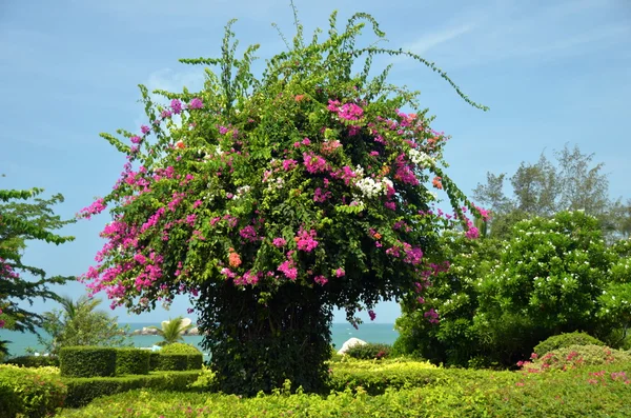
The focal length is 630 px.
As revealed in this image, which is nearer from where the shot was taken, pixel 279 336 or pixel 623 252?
pixel 279 336

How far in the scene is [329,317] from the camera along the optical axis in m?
12.2

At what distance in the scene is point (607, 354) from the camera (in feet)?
52.0

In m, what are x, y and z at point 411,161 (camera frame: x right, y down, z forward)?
(1.80, -0.88, 11.70)

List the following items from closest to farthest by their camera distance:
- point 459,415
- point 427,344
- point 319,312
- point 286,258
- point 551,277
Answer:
point 459,415
point 286,258
point 319,312
point 551,277
point 427,344

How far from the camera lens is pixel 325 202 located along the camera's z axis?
10.6 metres

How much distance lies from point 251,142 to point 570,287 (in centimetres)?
1395

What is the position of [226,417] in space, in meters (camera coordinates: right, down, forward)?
(-1.12, 2.63, 7.91)

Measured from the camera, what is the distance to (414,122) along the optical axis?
1212 centimetres

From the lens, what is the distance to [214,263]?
9.95 metres

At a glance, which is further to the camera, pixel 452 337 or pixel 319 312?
pixel 452 337

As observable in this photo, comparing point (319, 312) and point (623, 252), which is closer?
point (319, 312)

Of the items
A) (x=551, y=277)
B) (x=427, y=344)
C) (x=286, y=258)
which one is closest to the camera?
(x=286, y=258)

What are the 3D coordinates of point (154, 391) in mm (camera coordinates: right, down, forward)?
(-3415, 3849, 13242)

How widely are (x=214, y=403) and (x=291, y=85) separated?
5591 millimetres

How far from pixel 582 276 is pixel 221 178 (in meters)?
15.0

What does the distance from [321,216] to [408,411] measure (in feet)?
11.5

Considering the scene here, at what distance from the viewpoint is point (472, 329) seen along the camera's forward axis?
22.8 meters

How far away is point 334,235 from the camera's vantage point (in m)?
10.2

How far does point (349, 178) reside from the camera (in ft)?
34.3

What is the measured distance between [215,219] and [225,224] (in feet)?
0.67

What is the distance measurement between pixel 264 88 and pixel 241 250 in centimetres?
355

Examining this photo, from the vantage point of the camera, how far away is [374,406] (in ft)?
27.3
